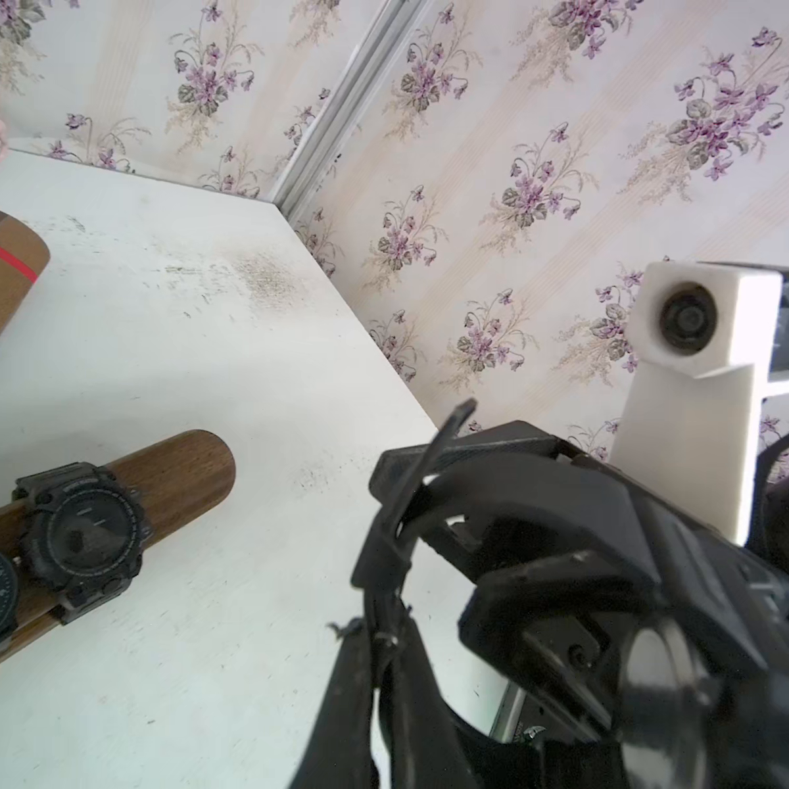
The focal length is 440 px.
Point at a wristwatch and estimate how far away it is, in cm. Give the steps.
Pixel: (86, 535)
Edges: (58, 467), (109, 600)
Size in the image = sqrt((109 - 58)^2 + (600 - 467)^2) = 142 px
Real size ≈ 6.5 cm
Depth = focal length * real size / size in the image = 440 * 6.5 / 142 = 20.1 cm
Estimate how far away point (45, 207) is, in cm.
43.3
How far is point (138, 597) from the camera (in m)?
0.293
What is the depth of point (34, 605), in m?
0.196
